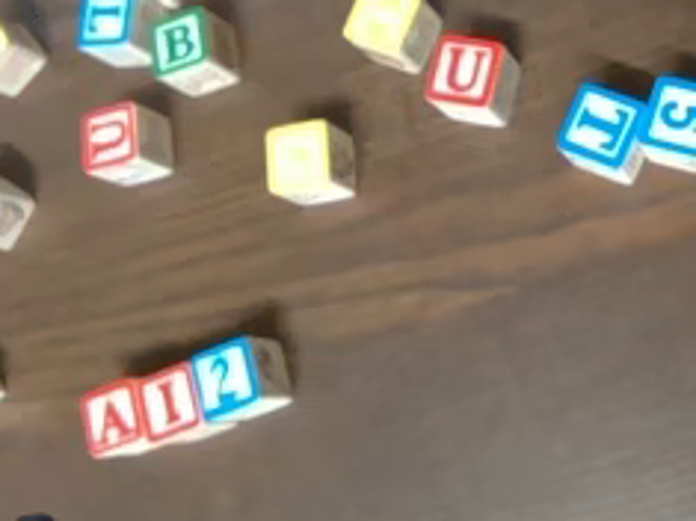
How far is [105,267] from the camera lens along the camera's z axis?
1.699 feet

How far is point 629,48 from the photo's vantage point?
16.25 inches

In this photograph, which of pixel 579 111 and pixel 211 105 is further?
pixel 211 105

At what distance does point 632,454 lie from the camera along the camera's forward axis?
0.39 meters

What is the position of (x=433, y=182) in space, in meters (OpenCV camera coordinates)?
(0.041, -0.036, 0.445)

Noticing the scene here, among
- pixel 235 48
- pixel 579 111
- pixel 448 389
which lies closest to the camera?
pixel 579 111

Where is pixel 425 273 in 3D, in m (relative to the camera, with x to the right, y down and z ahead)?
(0.037, 0.006, 0.440)

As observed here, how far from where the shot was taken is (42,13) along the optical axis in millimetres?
564

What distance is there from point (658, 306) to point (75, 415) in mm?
294

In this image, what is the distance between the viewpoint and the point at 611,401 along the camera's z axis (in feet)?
1.29

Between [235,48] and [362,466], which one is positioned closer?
[362,466]

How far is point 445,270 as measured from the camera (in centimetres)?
43.6

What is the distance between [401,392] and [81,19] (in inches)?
9.86

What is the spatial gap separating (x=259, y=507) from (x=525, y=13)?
0.26 metres

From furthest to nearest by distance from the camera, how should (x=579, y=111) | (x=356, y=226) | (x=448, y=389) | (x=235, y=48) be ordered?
(x=235, y=48), (x=356, y=226), (x=448, y=389), (x=579, y=111)

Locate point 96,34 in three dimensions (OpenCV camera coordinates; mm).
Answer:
(-121, -113, 504)

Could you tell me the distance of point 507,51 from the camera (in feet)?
1.36

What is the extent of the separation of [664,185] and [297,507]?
21.9 cm

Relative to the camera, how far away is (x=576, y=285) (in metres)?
0.41

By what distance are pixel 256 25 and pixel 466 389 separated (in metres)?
0.22

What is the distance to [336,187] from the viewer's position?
44.7 centimetres

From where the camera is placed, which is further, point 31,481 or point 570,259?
point 31,481

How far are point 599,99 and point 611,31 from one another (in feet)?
0.17
